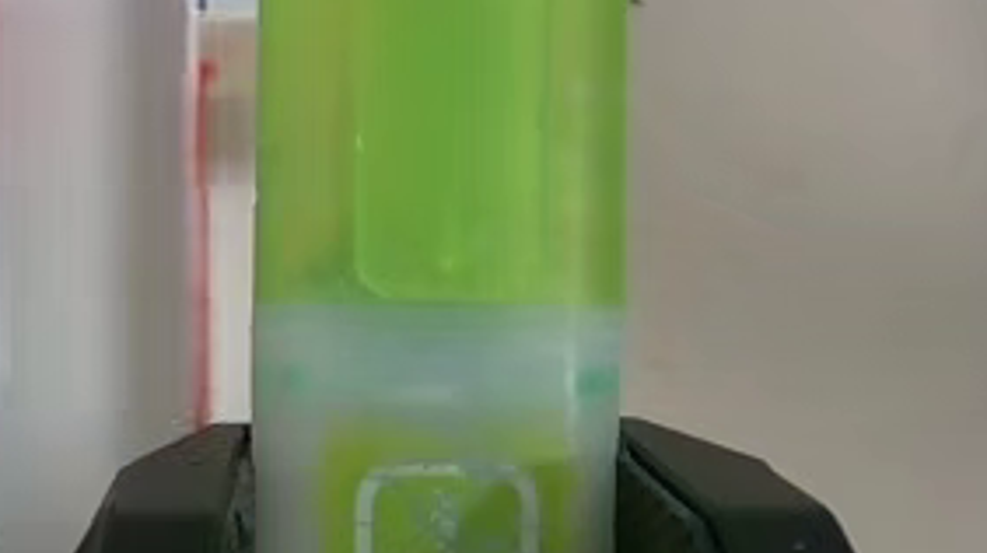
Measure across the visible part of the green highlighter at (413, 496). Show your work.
Real size: about 2.2 cm
Opposite edges: (262, 495), (612, 499)
Apparent size = sqrt((612 - 262)^2 + (499 - 495)^2) = 350 px
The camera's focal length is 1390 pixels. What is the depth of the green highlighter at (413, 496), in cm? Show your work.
Depth = focal length * real size / apparent size = 1390 * 2.2 / 350 = 8.7 cm
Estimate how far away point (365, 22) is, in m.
0.086
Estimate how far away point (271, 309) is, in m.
0.087
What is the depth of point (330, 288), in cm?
8.6
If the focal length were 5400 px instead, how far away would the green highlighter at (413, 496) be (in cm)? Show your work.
Depth = focal length * real size / apparent size = 5400 * 2.2 / 350 = 33.9 cm
